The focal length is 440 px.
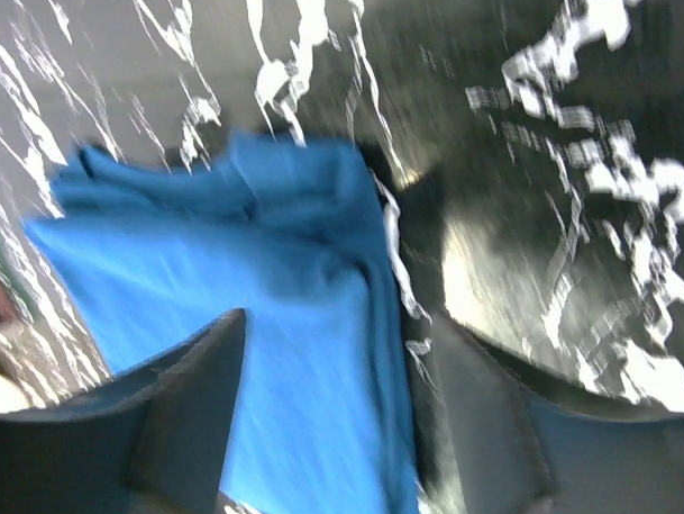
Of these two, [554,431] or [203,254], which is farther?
[203,254]

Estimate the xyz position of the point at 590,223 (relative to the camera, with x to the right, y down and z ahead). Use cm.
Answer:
(8.3, -1.1, 14.6)

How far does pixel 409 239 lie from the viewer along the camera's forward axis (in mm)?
183

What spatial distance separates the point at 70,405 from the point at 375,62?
0.143 m

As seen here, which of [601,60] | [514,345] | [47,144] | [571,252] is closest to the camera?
[601,60]

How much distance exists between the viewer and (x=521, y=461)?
2.93 inches

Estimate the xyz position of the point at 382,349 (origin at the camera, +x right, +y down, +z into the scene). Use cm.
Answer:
(1.7, 4.0, 18.9)

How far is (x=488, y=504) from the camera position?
0.301ft

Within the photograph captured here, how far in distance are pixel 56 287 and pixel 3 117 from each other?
0.137 m

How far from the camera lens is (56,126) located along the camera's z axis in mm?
275

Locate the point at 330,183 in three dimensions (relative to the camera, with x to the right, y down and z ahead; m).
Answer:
(-0.005, -0.031, 0.187)

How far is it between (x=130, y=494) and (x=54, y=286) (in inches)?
14.39

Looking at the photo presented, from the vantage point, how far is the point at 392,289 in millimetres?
192

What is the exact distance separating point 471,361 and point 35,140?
0.321 meters

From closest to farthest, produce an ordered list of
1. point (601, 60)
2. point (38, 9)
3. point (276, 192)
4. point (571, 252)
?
1. point (601, 60)
2. point (571, 252)
3. point (276, 192)
4. point (38, 9)

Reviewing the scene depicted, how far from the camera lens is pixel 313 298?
182 mm

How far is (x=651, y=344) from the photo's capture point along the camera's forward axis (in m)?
0.152

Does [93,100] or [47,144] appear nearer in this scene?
[93,100]

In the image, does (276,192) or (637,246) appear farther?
(276,192)

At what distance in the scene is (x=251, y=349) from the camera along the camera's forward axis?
8.35 inches

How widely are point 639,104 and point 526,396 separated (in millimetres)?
102

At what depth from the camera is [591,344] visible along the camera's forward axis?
0.162 meters
